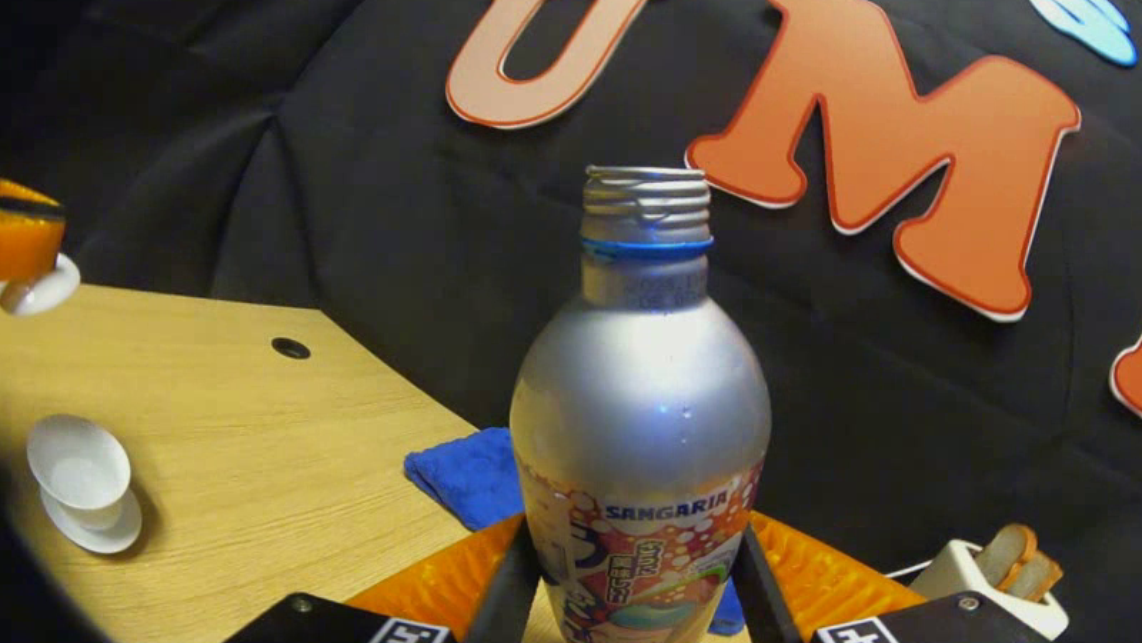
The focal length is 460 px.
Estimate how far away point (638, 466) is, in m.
0.08
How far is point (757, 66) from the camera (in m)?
0.39
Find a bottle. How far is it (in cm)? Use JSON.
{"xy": [637, 415], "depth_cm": 8.4}
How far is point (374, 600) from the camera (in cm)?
8.0
